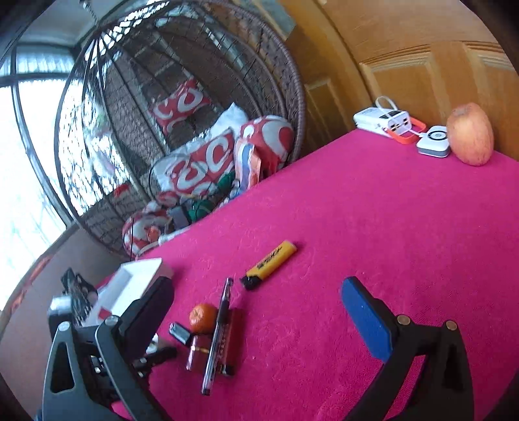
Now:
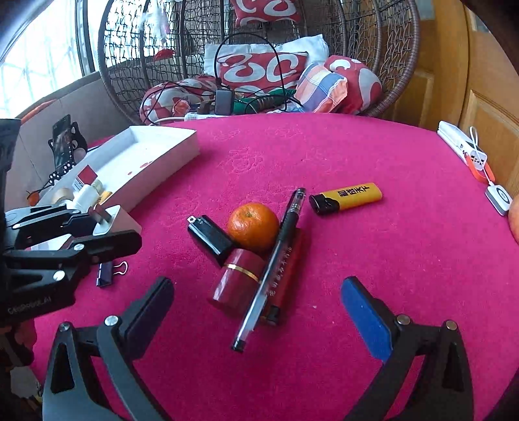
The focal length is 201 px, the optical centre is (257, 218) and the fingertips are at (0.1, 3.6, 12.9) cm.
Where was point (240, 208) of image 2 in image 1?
[192, 310]
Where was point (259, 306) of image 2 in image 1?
[210, 367]
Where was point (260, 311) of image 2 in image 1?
[212, 369]
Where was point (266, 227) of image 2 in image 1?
[206, 319]
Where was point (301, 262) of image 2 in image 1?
[241, 329]
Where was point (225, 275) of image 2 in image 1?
[190, 354]
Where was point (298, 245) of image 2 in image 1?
[233, 320]
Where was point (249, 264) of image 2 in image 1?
[203, 343]
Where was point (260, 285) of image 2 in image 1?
[209, 354]
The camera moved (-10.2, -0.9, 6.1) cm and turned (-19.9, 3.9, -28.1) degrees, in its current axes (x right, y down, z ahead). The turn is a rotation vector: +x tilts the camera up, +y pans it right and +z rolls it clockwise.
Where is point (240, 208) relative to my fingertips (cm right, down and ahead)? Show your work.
Same point in image 1: (192, 310)
Lens distortion: too large to triangulate
Depth ≈ 16.1 cm
Right of the camera = (x - centre x) * depth / focal length = (240 - 257) * 16.1 / 201 = -1.4 cm
Down from the camera = (y - centre y) * depth / focal length = (208 - 218) * 16.1 / 201 = -0.8 cm
From the fingertips = (right, down, depth) - fingertips = (-1.4, -0.8, 16.1) - (0.1, 3.6, 12.9) = (-1.5, -4.4, 3.2) cm
Would closing now pinch that exact spot? no
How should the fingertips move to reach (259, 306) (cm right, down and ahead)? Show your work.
Same point in image 1: (210, 367)
Lens distortion: too large to triangulate
Depth ≈ 11.4 cm
Right of the camera ≈ 0.1 cm
Down from the camera ≈ 5.4 cm
From the fingertips = (right, down, depth) - fingertips = (0.1, 5.4, 11.4) - (0.1, 3.6, 12.9) = (0.0, 1.8, -1.5) cm
Would closing now pinch that exact spot? maybe
